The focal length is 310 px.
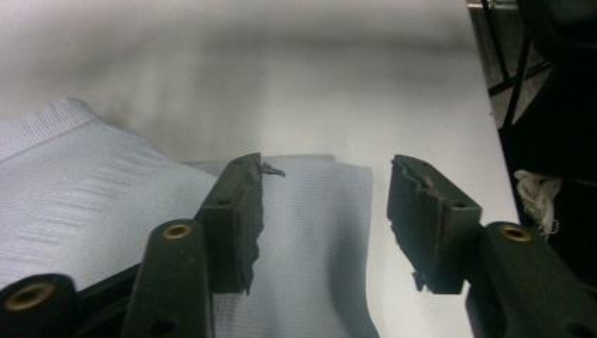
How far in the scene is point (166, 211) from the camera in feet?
0.513

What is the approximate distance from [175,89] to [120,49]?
0.181ft

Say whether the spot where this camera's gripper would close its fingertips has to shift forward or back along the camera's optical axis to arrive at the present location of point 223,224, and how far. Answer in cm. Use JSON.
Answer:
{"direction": "back", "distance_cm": 3.9}

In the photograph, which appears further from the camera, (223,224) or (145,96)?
(145,96)

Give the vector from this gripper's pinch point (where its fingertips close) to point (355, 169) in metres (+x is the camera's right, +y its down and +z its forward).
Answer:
(0.023, -0.007, 0.060)

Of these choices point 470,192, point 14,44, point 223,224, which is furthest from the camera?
point 14,44

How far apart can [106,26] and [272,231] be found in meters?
0.194

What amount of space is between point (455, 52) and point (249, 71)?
13.6cm

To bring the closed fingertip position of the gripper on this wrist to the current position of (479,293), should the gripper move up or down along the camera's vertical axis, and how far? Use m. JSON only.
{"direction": "down", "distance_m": 0.021}

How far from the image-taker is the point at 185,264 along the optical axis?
0.195ft

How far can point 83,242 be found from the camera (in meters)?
0.150

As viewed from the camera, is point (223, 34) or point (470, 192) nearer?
point (470, 192)

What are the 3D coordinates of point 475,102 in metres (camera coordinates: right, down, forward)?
(0.108, -0.041, 0.187)

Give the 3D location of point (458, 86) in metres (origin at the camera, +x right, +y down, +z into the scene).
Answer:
(0.100, -0.052, 0.191)

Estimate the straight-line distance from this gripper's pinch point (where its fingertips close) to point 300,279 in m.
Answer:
0.058

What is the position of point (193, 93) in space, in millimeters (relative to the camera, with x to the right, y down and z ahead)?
(-67, -48, 195)

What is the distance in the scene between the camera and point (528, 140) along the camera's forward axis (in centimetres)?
24.4

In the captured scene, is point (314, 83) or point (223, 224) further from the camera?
point (314, 83)

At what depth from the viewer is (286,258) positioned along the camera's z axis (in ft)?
0.493

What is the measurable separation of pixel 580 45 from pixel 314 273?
8.12 inches

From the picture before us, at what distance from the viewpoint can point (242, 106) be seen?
0.191 m

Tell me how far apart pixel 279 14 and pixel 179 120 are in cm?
10.3

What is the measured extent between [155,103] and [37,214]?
0.087 metres

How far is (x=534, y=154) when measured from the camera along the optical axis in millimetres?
231

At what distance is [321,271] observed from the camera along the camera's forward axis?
5.95 inches

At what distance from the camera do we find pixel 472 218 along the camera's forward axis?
7.2 centimetres

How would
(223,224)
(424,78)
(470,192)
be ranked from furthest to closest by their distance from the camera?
(424,78) > (470,192) > (223,224)
